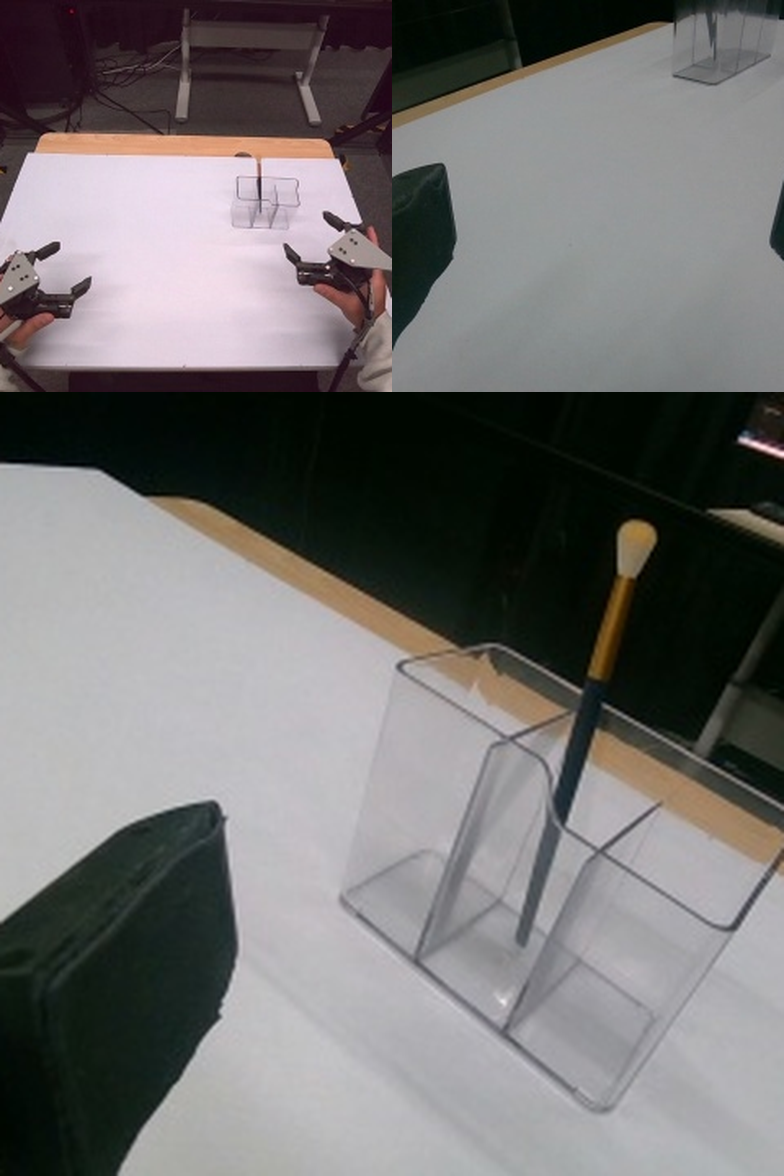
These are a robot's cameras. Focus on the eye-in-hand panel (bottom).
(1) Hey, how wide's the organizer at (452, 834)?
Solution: 126 millimetres.
